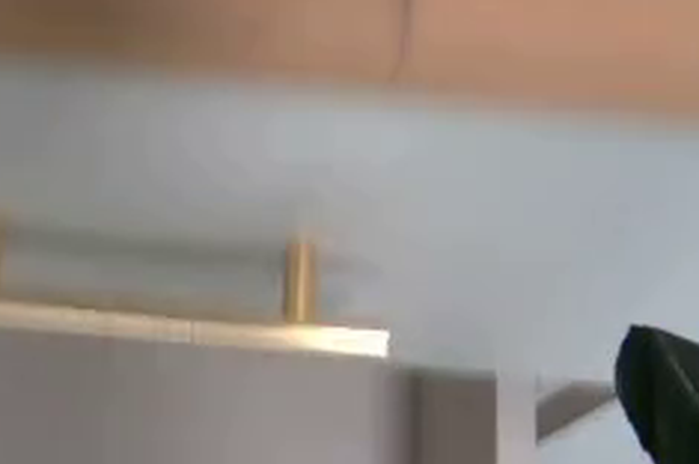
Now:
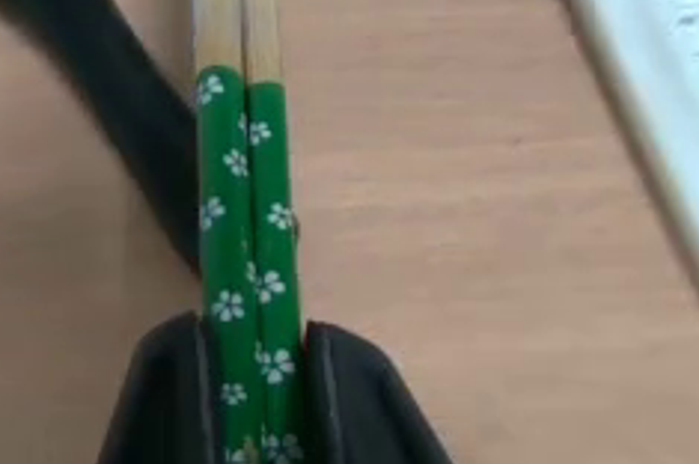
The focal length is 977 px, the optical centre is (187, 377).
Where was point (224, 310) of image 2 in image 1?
out of view
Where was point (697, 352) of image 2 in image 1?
out of view
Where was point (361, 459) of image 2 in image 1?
on the gripper
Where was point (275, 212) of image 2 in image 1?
out of view
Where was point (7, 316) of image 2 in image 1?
out of view
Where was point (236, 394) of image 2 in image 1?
out of view
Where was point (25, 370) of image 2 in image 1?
out of view
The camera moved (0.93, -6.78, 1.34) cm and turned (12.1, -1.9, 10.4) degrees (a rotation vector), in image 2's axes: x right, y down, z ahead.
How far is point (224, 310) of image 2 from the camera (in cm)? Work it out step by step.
Same point in image 1: out of view, so can't triangulate
Depth by eye ≈ 13.0 cm
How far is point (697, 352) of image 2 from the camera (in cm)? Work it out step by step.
Same point in image 1: out of view, so can't triangulate
Depth by eye ≈ 18.9 cm
